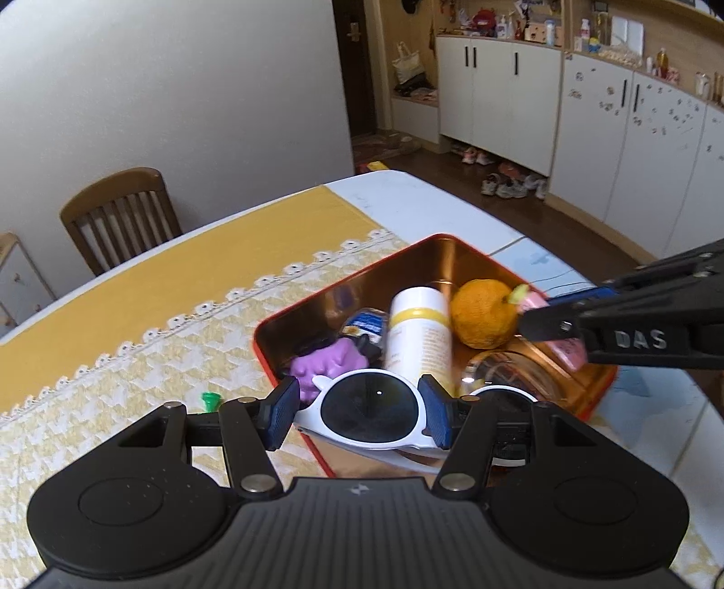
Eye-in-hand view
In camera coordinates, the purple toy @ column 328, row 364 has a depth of 0.21 metres.
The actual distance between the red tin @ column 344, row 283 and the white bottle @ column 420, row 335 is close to 0.07 metres.
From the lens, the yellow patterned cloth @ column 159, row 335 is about 0.31 metres away.
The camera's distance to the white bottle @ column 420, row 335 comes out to 0.22 metres.
